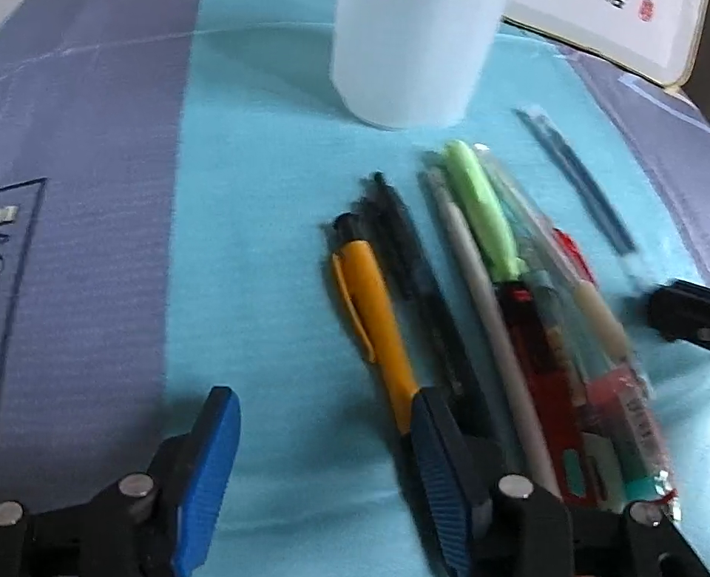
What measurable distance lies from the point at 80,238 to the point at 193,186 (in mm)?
50

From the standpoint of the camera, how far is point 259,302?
5.85 inches

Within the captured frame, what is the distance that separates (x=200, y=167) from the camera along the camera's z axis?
0.175m

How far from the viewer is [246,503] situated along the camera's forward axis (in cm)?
11.5

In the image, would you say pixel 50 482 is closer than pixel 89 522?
No

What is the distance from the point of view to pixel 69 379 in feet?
0.405

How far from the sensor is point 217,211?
0.165 m

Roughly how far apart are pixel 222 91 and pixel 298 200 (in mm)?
82

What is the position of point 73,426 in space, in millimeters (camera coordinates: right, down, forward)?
(-87, 43, 116)

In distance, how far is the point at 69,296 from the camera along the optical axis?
5.43 inches

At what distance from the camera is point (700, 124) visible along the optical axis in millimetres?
280

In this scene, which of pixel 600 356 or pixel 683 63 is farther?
pixel 683 63

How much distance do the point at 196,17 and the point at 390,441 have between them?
269 millimetres

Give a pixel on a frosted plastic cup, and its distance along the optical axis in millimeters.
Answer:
[418, 17], 151 millimeters

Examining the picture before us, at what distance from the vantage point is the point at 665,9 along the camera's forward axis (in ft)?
0.833

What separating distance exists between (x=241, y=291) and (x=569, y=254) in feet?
0.412

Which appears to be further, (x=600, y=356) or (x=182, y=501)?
(x=600, y=356)

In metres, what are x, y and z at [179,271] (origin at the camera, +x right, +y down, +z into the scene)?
(-0.061, -0.006, 0.150)
